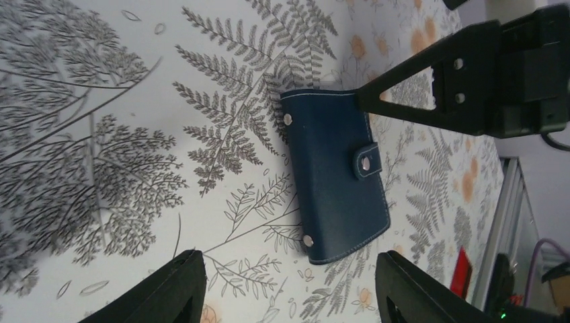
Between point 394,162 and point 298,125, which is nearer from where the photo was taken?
point 298,125

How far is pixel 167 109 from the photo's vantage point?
133 mm

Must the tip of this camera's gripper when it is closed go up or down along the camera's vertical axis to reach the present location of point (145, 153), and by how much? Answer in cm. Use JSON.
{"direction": "up", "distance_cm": 3.7}

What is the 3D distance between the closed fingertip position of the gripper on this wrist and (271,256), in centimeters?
7.6

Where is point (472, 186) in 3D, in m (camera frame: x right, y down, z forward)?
(0.253, 0.035, 0.393)

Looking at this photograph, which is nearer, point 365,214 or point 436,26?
point 365,214

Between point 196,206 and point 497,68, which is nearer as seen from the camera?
point 196,206

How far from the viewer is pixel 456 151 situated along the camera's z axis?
0.36m

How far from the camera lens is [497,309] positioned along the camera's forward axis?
1.301 ft

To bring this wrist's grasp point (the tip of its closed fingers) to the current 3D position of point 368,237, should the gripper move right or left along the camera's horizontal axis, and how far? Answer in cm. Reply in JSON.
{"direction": "right", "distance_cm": 5.3}

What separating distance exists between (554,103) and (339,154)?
11.5 cm

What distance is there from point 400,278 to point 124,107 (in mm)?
120

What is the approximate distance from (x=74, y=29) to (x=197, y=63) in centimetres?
5.0

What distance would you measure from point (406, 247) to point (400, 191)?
54mm

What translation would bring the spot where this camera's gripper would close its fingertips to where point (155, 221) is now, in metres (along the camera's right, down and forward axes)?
(-0.059, -0.008, 0.032)

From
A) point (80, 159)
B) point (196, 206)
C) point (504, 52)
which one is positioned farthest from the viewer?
point (504, 52)

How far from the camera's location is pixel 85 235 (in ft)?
0.36

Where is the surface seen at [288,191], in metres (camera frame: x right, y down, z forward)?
(0.001, 0.019, 0.178)

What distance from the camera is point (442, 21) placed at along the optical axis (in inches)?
13.96

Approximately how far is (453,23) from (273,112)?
0.34m

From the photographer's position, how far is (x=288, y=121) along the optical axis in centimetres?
17.1

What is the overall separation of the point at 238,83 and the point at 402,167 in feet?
0.60

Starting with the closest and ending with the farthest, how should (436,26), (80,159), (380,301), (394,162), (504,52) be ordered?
(380,301), (80,159), (504,52), (394,162), (436,26)

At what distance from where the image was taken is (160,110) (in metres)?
0.13

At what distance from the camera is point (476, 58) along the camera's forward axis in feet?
0.56

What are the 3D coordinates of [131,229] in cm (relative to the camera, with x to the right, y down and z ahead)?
(-6.5, 2.9, 12.1)

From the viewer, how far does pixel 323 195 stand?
17.4 centimetres
